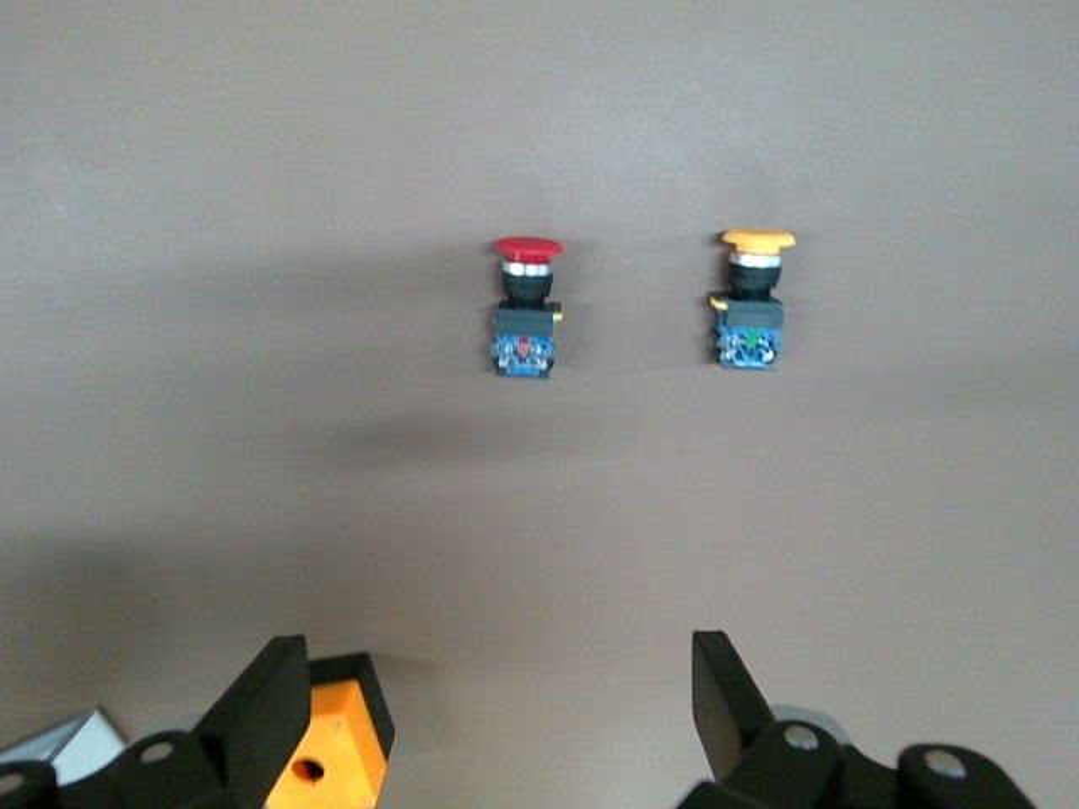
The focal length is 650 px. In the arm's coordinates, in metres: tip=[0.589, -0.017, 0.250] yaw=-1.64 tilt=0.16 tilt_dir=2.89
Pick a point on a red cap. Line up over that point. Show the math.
Red cap: at (518, 248)
Where the gripper would land: (533, 390)
Gap right in the picture ~ -0.006 m
Gap up in the picture ~ 0.088 m
Picture right, in the arm's axes = (cos(yaw), sin(yaw)) = (cos(-1.64), sin(-1.64)) = (-0.069, -0.998)
Picture up, in the arm's axes = (-sin(yaw), cos(yaw)) = (0.998, -0.069)
Move = gap right * picture right + gap up * picture up = -0.006 * (-0.069, -0.998) + 0.088 * (0.998, -0.069) = (0.088, 0.000) m
New position = tip + move = (0.589, -0.017) + (0.088, 0.000) = (0.677, -0.017) m
Distance to move = sqrt(0.088**2 + 0.000**2) = 0.088 m
Lined up before moving (within 0.02 m)? 0.088 >= 0.02, so no
